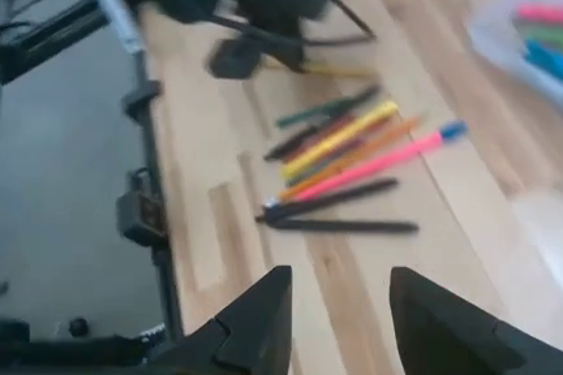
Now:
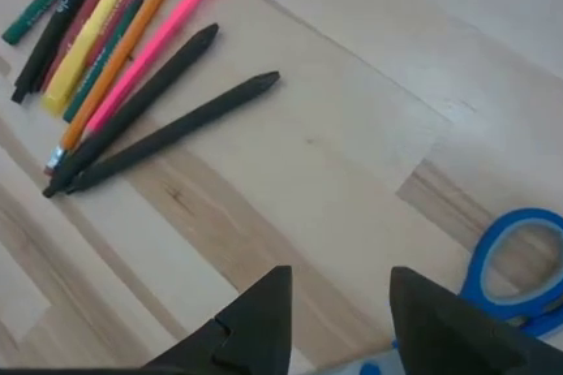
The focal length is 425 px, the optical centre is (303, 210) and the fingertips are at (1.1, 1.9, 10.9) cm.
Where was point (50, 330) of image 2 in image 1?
[218, 292]
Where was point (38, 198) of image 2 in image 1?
[249, 218]
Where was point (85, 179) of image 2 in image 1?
[281, 223]
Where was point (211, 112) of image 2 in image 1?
[370, 226]
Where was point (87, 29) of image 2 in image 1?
[323, 143]
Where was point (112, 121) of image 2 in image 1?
[311, 200]
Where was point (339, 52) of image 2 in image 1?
[458, 234]
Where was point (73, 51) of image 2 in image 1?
[310, 150]
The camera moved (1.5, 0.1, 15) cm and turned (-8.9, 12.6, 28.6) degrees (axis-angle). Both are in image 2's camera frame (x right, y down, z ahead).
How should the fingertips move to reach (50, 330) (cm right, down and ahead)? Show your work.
Same point in image 1: (218, 292)
Lens distortion: small
Corrected for the turn = (218, 292) rotated by (8.9, -12.6, -28.6) degrees = (159, 285)
Disparity in x = 159 − 50 = 109 px
Pixels from centre = 159 − 303 = -144 px
Depth = (focal length × move right − pixels from centre × move ahead) ÷ disparity = (425 × 1.5 − (-144) × 15) ÷ 109 = (637.5 − (-2160)) ÷ 109 = 2797.5 ÷ 109 = 25.7 cm
Right of the camera ≈ -15.5 cm
Down from the camera ≈ 7.3 cm
Offset = (right, down, depth) − fingertips = (-15.5, 7.3, 25.7) − (1.1, 1.9, 10.9) = (-16.6, 5.4, 14.8) cm
If I closed now, would that point be between the fingertips? no
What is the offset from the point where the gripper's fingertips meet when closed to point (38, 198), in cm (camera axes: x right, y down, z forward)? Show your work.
Same point in image 1: (249, 218)
Lens distortion: small
Corrected for the turn = (249, 218) rotated by (8.9, -12.6, -28.6) degrees = (148, 203)
Disparity in x = 148 − 38 = 110 px
Pixels from centre = 148 − 303 = -155 px
Depth = (focal length × move right − pixels from centre × move ahead) ÷ disparity = (425 × 1.5 − (-155) × 15) ÷ 110 = (637.5 − (-2325)) ÷ 110 = 2962.5 ÷ 110 = 26.9 cm
Right of the camera = (x − centre x) × depth ÷ focal length = (38 − 303) × 26.9 ÷ 425 = -16.8 cm
Down from the camera = (y − centre y) × depth ÷ focal length = (198 − 210) × 26.9 ÷ 425 = -0.8 cm
Offset = (right, down, depth) − fingertips = (-16.8, -0.8, 26.9) − (1.1, 1.9, 10.9) = (-17.9, -2.7, 16.0) cm
If I closed now, would that point be between the fingertips? no
